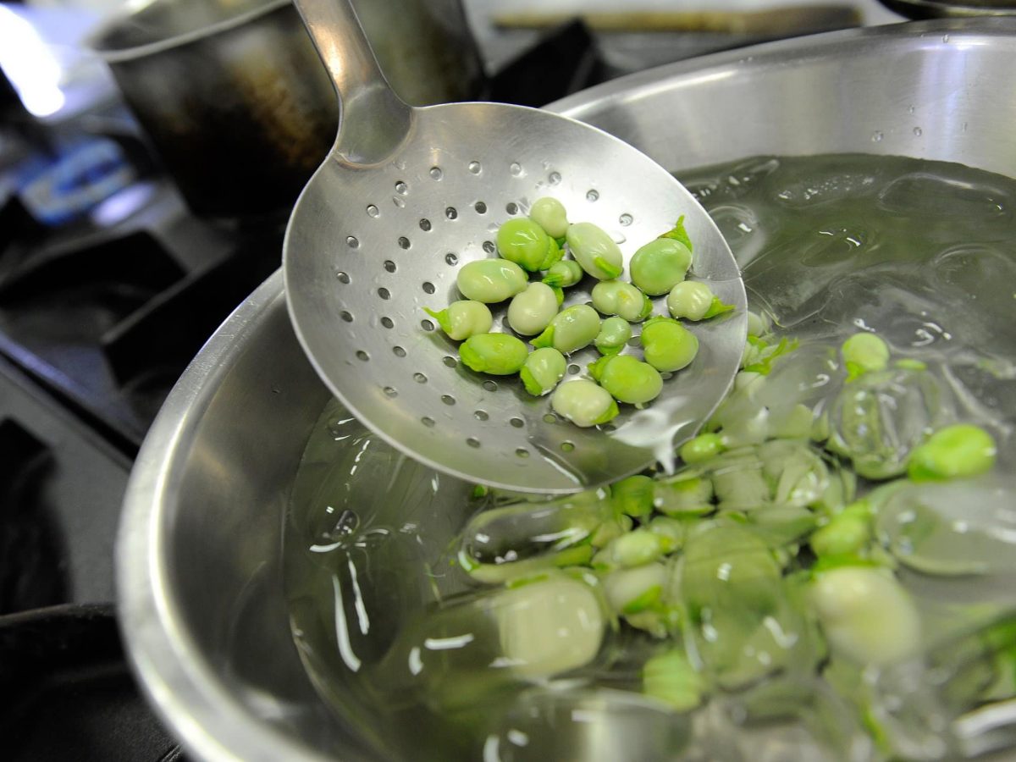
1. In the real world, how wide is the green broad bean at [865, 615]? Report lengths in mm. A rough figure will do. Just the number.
18
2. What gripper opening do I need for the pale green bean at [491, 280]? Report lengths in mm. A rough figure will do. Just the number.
11
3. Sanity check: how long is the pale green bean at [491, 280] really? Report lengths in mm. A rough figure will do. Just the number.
18
